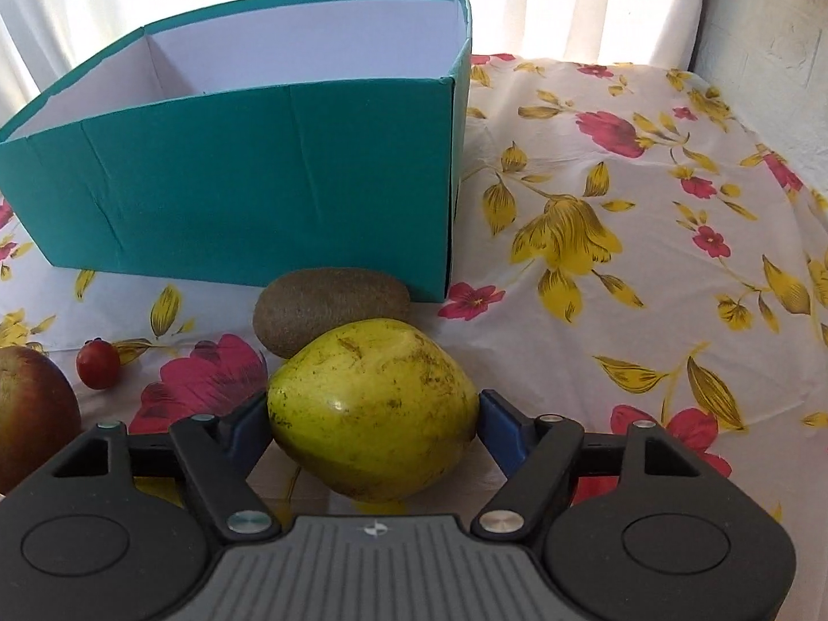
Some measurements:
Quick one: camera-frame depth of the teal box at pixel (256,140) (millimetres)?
143 mm
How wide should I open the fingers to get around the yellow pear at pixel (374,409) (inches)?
2.1 in
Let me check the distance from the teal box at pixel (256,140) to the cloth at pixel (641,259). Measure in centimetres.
20.8 cm
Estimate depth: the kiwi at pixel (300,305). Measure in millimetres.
166 mm
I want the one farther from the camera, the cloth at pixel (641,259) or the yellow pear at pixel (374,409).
the cloth
